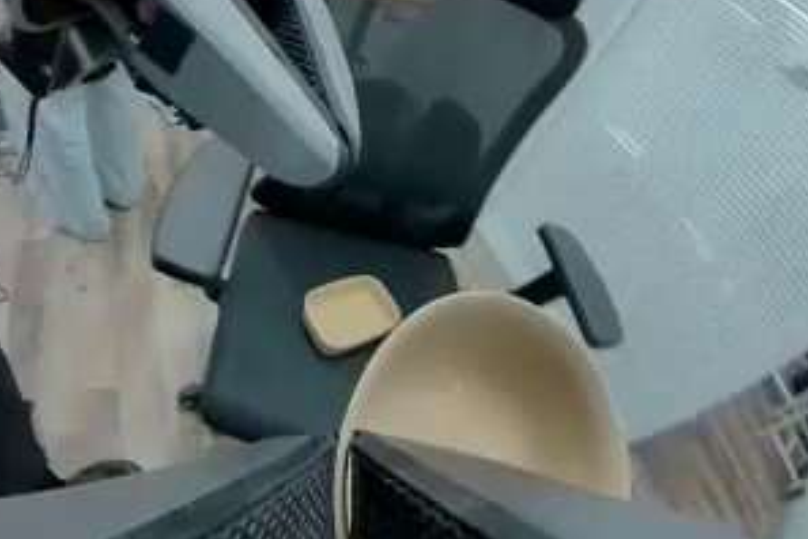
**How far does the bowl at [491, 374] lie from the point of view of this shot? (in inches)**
5.4 inches.

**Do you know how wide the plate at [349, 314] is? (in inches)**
4.9 inches.

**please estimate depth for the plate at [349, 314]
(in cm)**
72.7 centimetres.

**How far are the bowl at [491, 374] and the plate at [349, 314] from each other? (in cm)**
59.9 centimetres.

